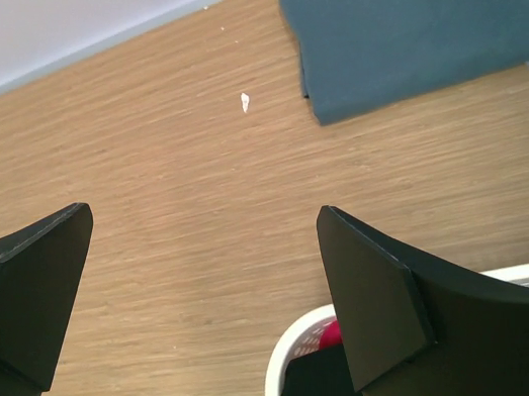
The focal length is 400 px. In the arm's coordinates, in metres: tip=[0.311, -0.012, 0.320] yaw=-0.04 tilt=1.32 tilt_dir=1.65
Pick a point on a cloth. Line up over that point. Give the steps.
Cloth: pixel (426, 16)
Where the gripper would land: (326, 293)
Offset right in the image ≈ 0.145 m
Offset up in the image ≈ 0.284 m
Image right, in the arm's axes = (cos(yaw), sin(yaw)) = (cos(-0.04), sin(-0.04)) = (0.999, -0.040)
Image up, in the arm's axes = (-sin(yaw), cos(yaw)) = (0.040, 0.999)
Move = offset right × image right + offset up × image up = 0.145 × (0.999, -0.040) + 0.284 × (0.040, 0.999) = (0.156, 0.278) m
Target = tip + move = (0.311, -0.012) + (0.156, 0.278) = (0.467, 0.266) m
Distance to move = √(0.156² + 0.278²) = 0.319 m
Lined up already (within 0.02 m)? 0.319 ≥ 0.02, so no
